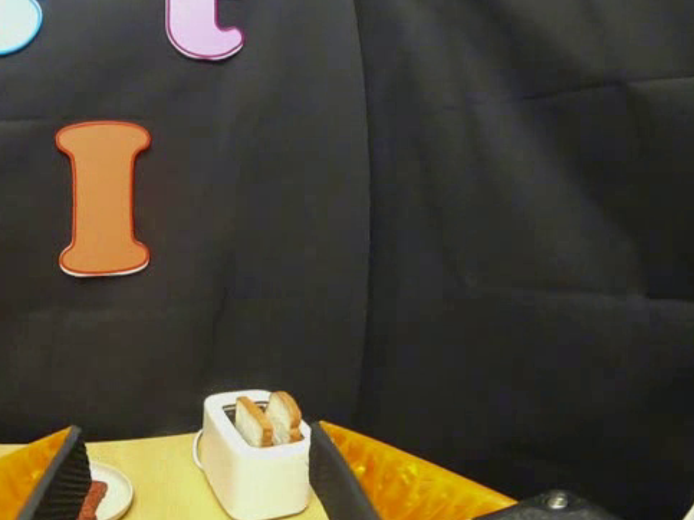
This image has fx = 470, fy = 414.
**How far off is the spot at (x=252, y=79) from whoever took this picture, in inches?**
About 32.5 in.

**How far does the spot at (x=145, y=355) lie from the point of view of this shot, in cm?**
It's about 79.1 cm away.

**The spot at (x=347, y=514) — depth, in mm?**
Estimated at 110 mm.

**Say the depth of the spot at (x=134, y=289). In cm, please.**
Roughly 76.1 cm.

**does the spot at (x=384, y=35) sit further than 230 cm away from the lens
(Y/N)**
N.

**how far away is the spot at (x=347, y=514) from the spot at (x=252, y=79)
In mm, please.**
Approximately 880 mm.

